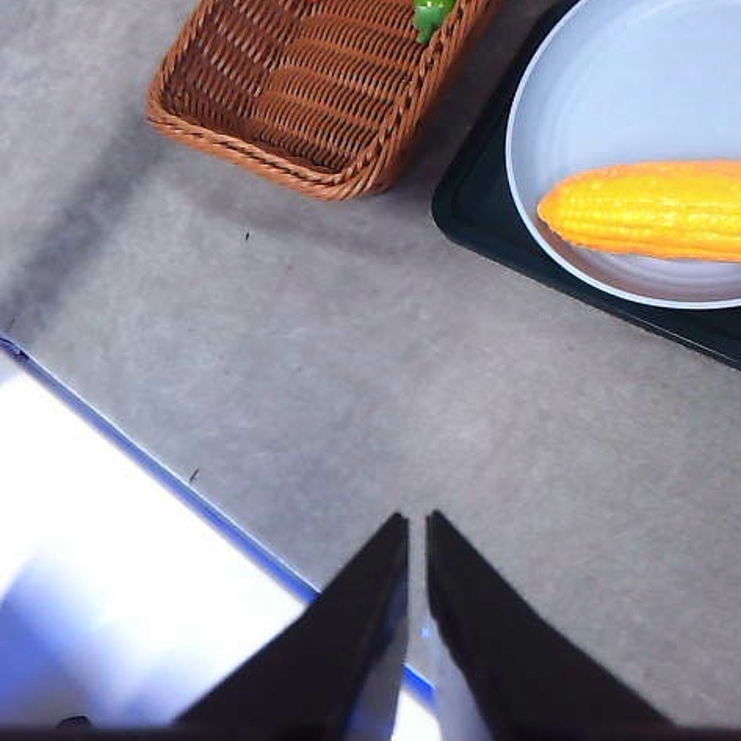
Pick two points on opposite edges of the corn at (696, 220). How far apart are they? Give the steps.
Real size ≈ 4.2 cm
Endpoints: (693, 257), (702, 162)
Apparent size = √((702 − 693)² + (257 − 162)²) = 95 px
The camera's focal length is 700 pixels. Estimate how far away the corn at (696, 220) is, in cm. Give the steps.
Depth = focal length × real size / apparent size = 700 × 4.2 / 95 = 30.9 cm
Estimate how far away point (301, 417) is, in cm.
40.9
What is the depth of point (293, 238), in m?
0.45
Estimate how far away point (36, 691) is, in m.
0.42
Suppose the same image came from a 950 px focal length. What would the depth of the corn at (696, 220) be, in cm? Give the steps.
Depth = focal length × real size / apparent size = 950 × 4.2 / 95 = 42.0 cm
